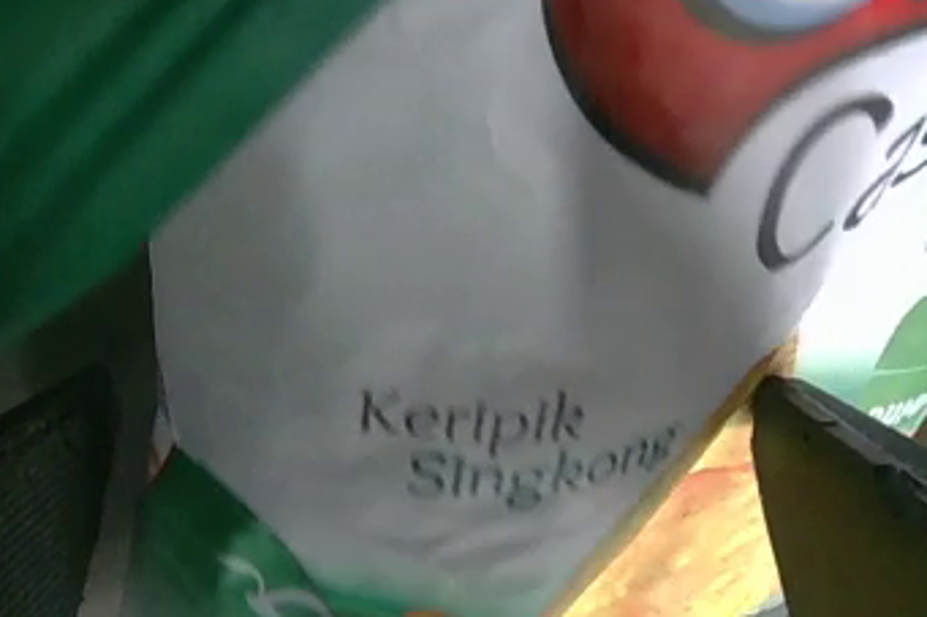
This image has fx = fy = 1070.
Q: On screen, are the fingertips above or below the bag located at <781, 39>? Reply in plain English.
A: The fingertips appear below the bag located at <781, 39> in the photo.
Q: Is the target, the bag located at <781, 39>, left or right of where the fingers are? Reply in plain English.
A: Relative to the gripper, the bag located at <781, 39> is on the right.
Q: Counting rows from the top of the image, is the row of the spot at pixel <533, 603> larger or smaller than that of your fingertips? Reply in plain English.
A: The row number is larger for the spot at pixel <533, 603>.
